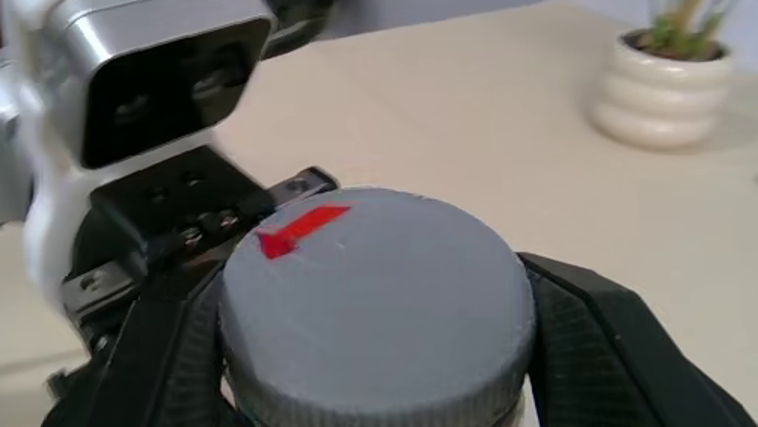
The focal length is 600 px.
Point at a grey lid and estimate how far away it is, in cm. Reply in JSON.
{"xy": [379, 341], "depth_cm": 8.1}
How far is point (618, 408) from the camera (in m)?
0.065
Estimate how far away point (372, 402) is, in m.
0.075
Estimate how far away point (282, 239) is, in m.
0.098
